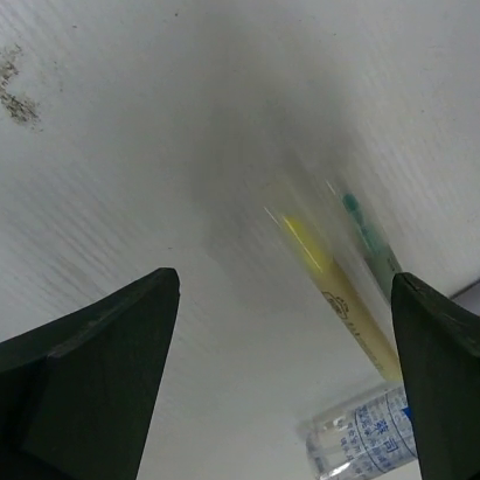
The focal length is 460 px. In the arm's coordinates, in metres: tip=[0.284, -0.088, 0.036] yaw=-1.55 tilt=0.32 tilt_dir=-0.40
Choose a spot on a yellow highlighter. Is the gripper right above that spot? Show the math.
Yellow highlighter: at (331, 280)
Spot straight below the gripper: (275, 237)
Offset right in the image ≈ 0.021 m
Offset up in the image ≈ -0.016 m
Image right, in the arm's axes = (cos(yaw), sin(yaw)) = (cos(-1.55), sin(-1.55)) = (0.021, -1.000)
Image up, in the arm's axes = (-sin(yaw), cos(yaw)) = (1.000, 0.021)
Move = offset right · image right + offset up · image up = 0.021 · (0.021, -1.000) + (-0.016) · (1.000, 0.021) = (-0.016, -0.021) m
Target = tip + move = (0.284, -0.088) + (-0.016, -0.021) = (0.268, -0.109) m
Distance to move = √((-0.016)² + (-0.021)²) = 0.026 m
Lined up (within 0.02 m)? 0.026 ≥ 0.02, so no
